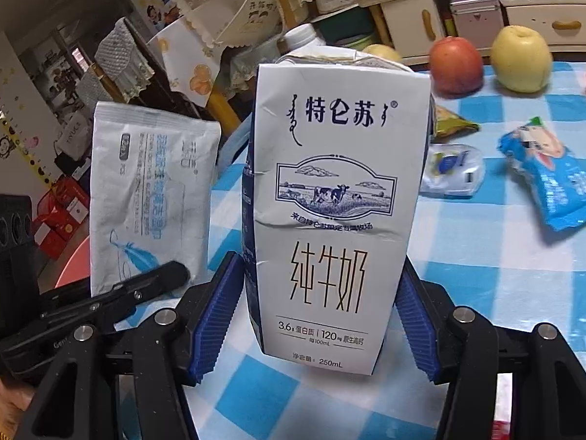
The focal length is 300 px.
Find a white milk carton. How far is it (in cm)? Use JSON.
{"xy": [336, 150], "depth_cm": 9.0}
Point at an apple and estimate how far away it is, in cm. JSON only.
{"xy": [520, 57], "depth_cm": 25.0}
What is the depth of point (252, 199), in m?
0.100
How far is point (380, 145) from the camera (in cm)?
8.8
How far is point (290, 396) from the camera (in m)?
0.168
